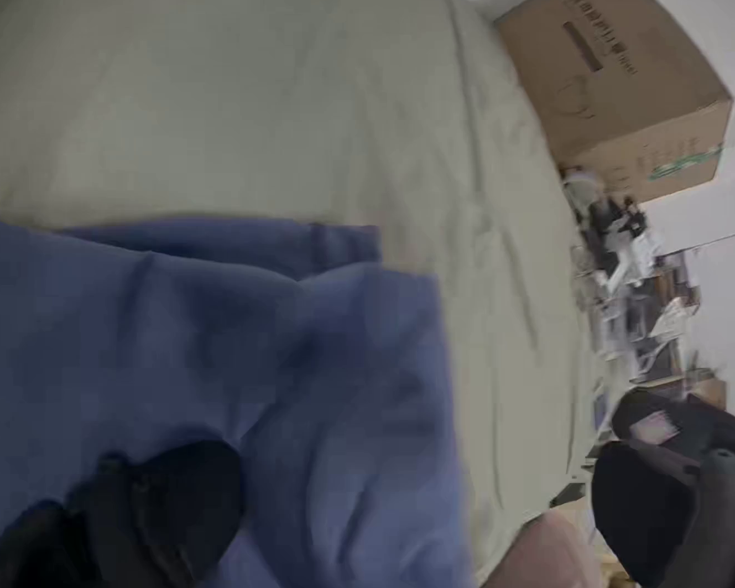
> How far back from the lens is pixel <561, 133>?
Maybe 23.0in.
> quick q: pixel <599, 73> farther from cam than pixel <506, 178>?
yes
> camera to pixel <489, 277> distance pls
It's roughly 10.3in from the lens.
